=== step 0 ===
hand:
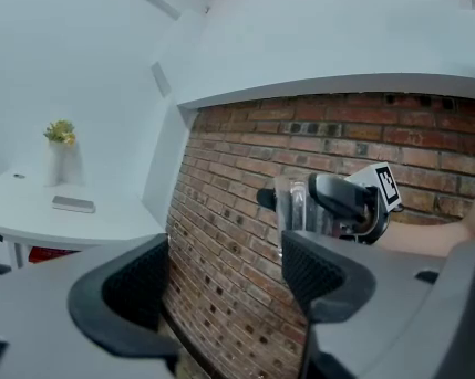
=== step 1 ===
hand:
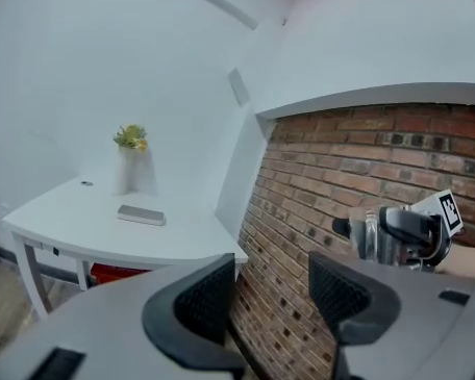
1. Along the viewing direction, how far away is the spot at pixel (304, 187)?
64.9 cm
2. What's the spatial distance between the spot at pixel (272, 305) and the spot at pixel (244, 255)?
34.6 cm
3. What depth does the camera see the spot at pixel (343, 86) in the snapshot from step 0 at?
39.7 cm
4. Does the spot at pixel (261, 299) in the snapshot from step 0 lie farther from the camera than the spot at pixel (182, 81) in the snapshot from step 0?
no
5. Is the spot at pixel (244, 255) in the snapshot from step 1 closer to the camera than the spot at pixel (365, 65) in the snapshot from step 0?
no
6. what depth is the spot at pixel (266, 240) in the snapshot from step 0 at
62.4 cm
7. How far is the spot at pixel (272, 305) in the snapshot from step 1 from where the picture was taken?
65.7 cm
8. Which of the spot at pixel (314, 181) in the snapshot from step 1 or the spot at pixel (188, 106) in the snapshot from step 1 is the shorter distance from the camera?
the spot at pixel (314, 181) in the snapshot from step 1
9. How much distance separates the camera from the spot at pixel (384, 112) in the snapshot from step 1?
36.8 cm
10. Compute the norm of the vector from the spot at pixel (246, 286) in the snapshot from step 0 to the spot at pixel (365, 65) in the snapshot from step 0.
84.4 cm
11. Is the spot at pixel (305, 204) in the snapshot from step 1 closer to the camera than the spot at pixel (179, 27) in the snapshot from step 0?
yes
